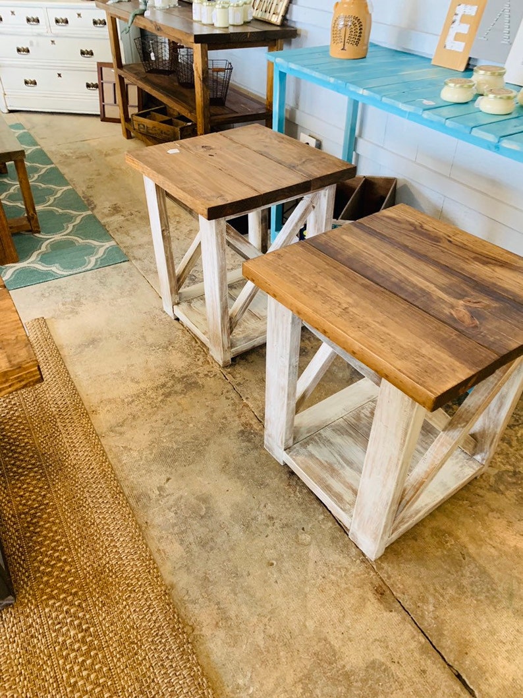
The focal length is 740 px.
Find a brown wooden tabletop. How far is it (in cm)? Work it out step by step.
Pixel: (238, 170)
Endpoints: (132, 166), (354, 168)
Span in the image = sqrt((354 - 132)^2 + (168 - 166)^2) = 222 px
True span ≈ 65.3 cm
Distance = focal length * true span / span in the image = 740 * 65.3 / 222 = 217.7 cm
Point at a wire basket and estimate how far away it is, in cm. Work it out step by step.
Pixel: (213, 78)
Endpoints: (178, 59), (228, 87)
Span in the image = sqrt((228 - 178)^2 + (87 - 59)^2) = 57 px
True span ≈ 26.4 cm
Distance = focal length * true span / span in the image = 740 * 26.4 / 57 = 342.7 cm
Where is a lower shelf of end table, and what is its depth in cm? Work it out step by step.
Pixel: (347, 449)
Endpoints: (294, 437), (471, 479)
Span in the image = sqrt((471 - 294)^2 + (479 - 437)^2) = 182 px
True span ≈ 49.8 cm
Distance = focal length * true span / span in the image = 740 * 49.8 / 182 = 202.5 cm
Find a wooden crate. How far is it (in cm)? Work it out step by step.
Pixel: (163, 124)
Endpoints: (131, 120), (195, 129)
Span in the image = sqrt((195 - 131)^2 + (129 - 120)^2) = 65 px
True span ≈ 31.9 cm
Distance = focal length * true span / span in the image = 740 * 31.9 / 65 = 363.2 cm
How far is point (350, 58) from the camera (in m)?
2.342
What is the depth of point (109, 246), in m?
3.032
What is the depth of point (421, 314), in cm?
161.0
